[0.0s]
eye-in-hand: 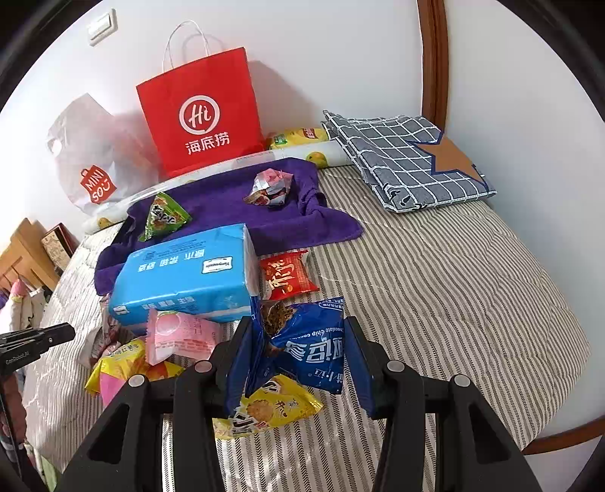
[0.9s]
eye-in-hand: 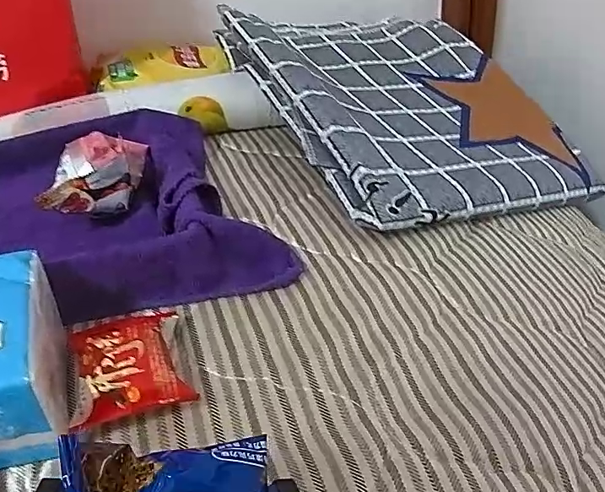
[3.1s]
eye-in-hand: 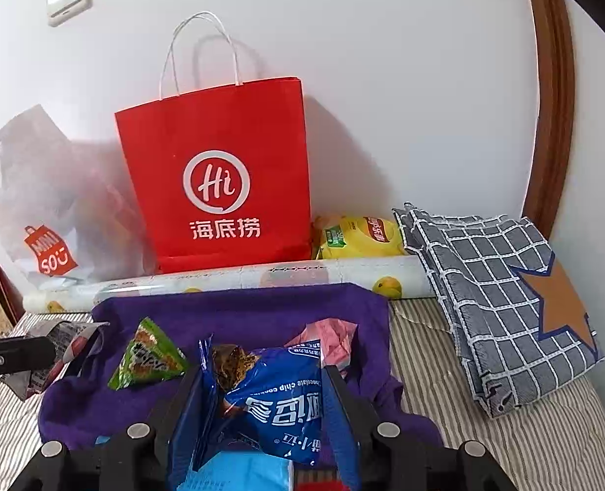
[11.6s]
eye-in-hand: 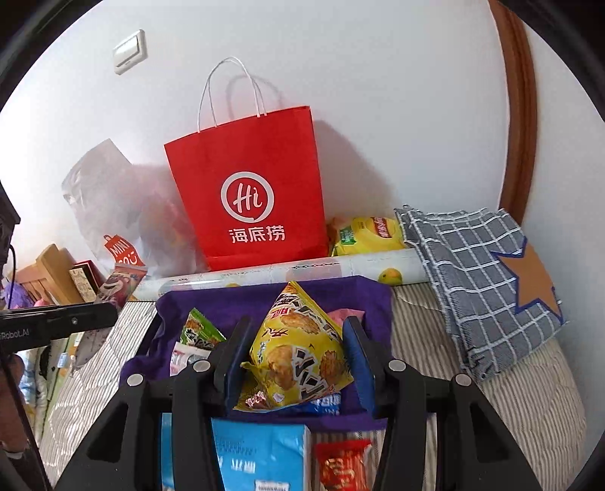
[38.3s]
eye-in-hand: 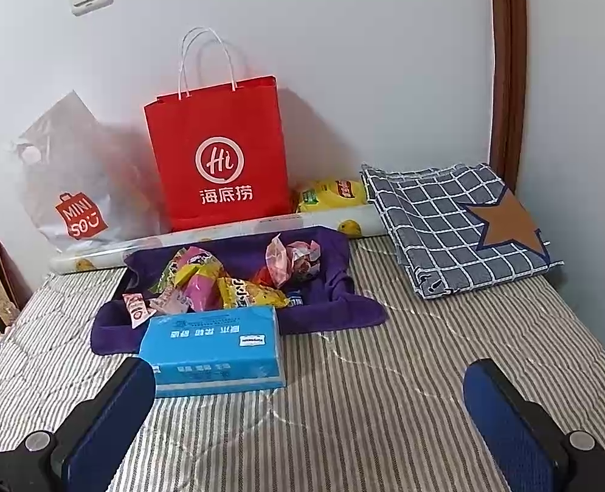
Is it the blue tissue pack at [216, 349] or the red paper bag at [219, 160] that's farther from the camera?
The red paper bag.
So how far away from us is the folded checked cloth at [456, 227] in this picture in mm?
Approximately 582 mm.
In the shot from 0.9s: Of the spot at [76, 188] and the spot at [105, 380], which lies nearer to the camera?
The spot at [105, 380].
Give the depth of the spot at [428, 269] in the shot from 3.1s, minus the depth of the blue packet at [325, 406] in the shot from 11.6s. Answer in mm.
170 mm.
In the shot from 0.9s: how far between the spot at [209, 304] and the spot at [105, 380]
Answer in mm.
Approximately 82 mm.
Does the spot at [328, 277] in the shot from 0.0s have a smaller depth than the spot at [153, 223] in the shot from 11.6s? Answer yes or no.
Yes.
